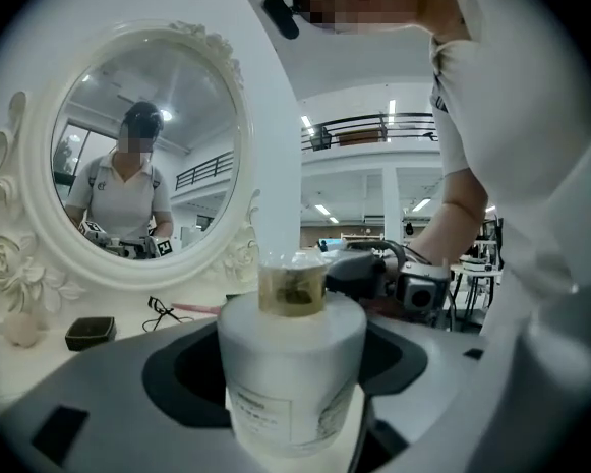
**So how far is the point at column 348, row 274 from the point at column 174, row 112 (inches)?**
It comes to 228.1 inches.

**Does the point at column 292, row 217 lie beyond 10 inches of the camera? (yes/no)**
Yes

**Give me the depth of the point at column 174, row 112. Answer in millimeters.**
2939 millimeters or so.

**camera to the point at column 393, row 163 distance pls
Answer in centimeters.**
Maybe 236.0 centimeters.

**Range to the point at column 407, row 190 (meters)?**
Depth: 3.494 meters.

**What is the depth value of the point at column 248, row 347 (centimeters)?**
I'd say 5.9 centimeters.

